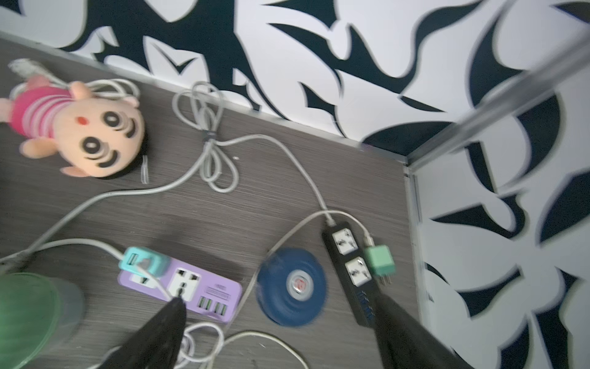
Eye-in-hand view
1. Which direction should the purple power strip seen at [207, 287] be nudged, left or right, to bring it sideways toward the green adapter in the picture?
right
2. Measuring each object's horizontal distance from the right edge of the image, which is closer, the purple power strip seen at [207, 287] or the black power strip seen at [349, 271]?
the black power strip
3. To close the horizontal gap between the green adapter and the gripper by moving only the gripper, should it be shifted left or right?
right
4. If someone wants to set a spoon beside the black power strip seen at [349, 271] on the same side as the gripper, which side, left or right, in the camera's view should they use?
left
